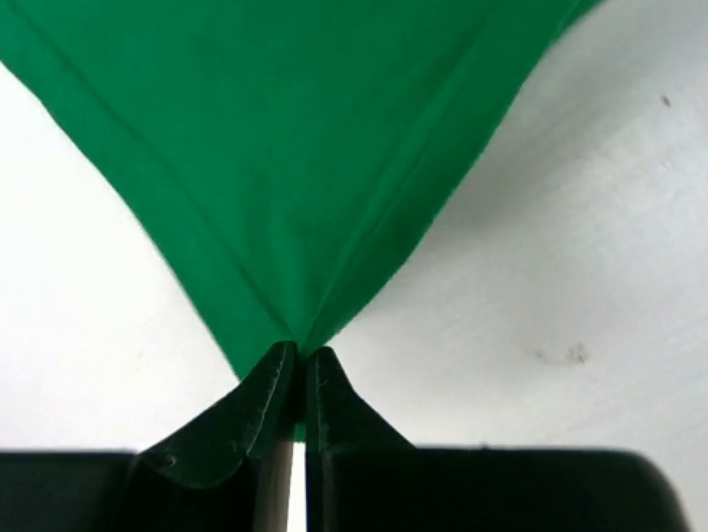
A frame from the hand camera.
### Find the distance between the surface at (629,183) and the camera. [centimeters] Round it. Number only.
17

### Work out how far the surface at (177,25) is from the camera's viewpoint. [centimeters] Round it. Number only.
18

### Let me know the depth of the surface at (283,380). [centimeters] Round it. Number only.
11

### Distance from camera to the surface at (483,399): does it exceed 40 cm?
no

